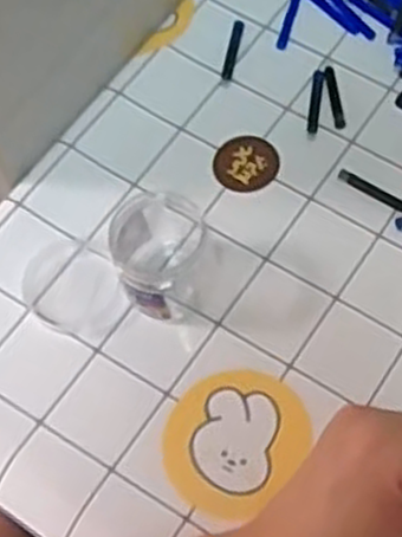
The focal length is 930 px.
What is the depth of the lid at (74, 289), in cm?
52.8
